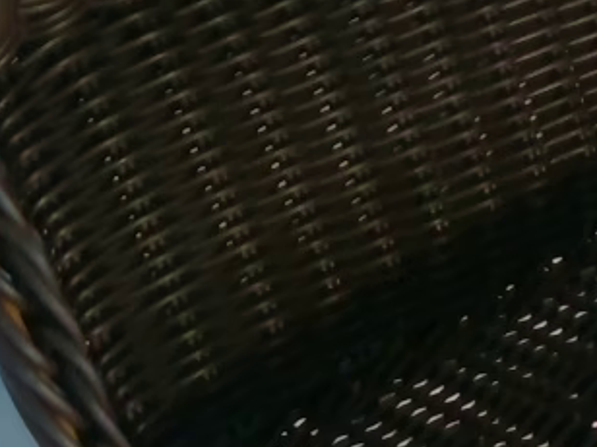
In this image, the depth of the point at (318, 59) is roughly 32 cm.
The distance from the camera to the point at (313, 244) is 33 cm.
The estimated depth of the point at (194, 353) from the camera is 31 cm.
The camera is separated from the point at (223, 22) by 30 cm.
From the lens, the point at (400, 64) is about 34 cm away.
